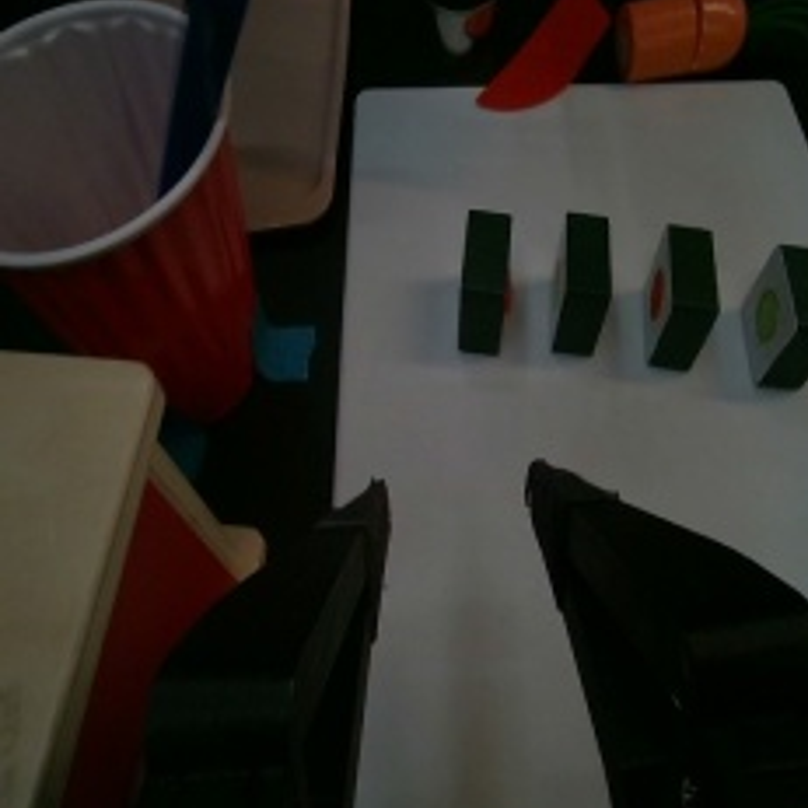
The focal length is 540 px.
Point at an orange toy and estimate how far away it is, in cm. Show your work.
Location: (683, 19)
Opposite edges: (619, 39), (747, 23)
Apparent size = sqrt((747 - 619)**2 + (39 - 23)**2) = 129 px
Actual size ~ 8.0 cm
Depth = focal length * actual size / apparent size = 540 * 8.0 / 129 = 33.5 cm
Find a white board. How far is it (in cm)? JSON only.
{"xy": [697, 452], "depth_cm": 24.9}
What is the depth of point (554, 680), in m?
0.21
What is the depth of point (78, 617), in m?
0.12
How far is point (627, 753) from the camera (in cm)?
10.1
